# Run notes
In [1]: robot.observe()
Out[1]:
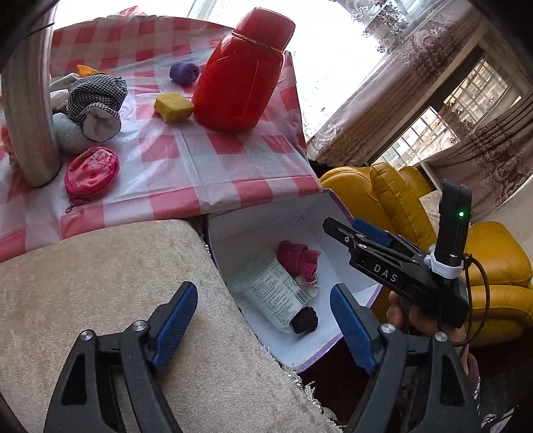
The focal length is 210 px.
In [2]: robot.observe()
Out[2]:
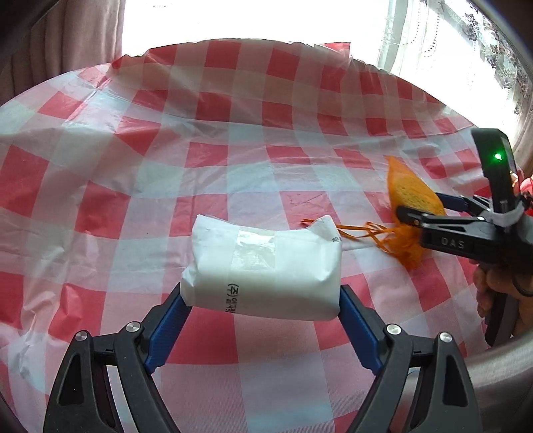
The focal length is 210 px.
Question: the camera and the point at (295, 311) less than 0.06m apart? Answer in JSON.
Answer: {"value": false}

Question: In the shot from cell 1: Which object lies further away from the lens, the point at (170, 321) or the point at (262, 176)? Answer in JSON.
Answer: {"value": "point at (262, 176)"}

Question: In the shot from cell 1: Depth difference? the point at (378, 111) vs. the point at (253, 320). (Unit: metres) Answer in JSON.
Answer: {"value_m": 0.614}

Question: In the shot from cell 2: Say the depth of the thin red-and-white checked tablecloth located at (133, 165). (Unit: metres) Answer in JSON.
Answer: {"value_m": 0.197}

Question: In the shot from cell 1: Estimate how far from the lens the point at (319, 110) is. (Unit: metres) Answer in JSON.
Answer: {"value_m": 1.104}

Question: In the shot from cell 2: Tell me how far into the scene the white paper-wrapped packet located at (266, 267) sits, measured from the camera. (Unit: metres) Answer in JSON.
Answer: {"value_m": 0.095}

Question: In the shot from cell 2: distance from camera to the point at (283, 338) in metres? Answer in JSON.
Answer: {"value_m": 0.127}

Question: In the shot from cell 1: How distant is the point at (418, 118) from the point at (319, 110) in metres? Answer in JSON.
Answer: {"value_m": 1.157}

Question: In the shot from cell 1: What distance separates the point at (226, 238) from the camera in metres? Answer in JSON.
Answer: {"value_m": 0.370}

